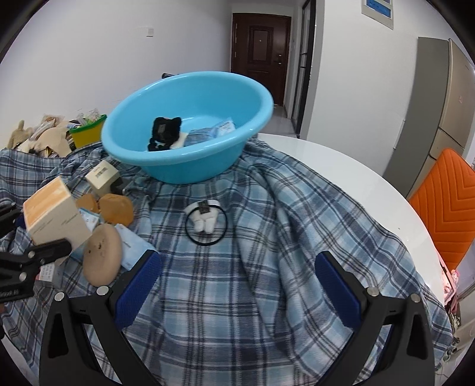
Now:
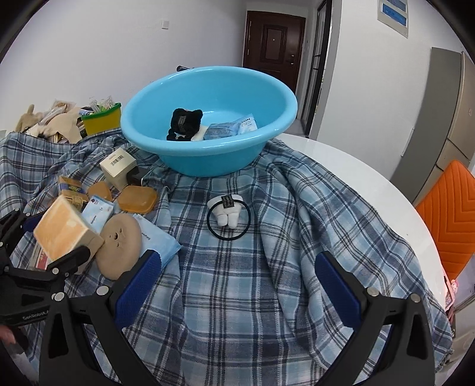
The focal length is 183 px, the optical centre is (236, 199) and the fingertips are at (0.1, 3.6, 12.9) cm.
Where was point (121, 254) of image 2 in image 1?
[104, 263]
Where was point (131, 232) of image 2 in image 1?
[112, 241]
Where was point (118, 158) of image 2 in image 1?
[102, 170]
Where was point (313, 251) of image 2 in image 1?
[291, 254]
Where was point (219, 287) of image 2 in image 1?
[197, 292]
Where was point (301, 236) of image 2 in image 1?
[278, 238]
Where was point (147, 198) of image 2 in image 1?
[129, 208]
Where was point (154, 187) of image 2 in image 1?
[137, 197]
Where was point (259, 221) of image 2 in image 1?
[235, 225]
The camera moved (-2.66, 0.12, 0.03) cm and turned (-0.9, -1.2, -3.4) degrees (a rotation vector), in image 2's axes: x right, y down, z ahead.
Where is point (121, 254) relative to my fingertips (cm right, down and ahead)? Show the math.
In image 1: (104, 263)
Lens distortion: too large to triangulate
Estimated depth ≈ 16.2 cm
Right of the camera ≈ -12.5 cm
Down from the camera ≈ 6.0 cm
From the fingertips = (right, down, depth) − fingertips = (-12.5, 6.0, 16.2) − (0.1, 3.6, 12.9) = (-12.6, 2.4, 3.3) cm
Between the fingers? no
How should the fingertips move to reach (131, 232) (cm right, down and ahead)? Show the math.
In image 1: (112, 241)
Lens distortion: too large to triangulate
Estimated depth ≈ 17.3 cm
Right of the camera ≈ -11.4 cm
Down from the camera ≈ 3.6 cm
From the fingertips = (right, down, depth) − fingertips = (-11.4, 3.6, 17.3) − (0.1, 3.6, 12.9) = (-11.5, 0.0, 4.4) cm
Between the fingers? no
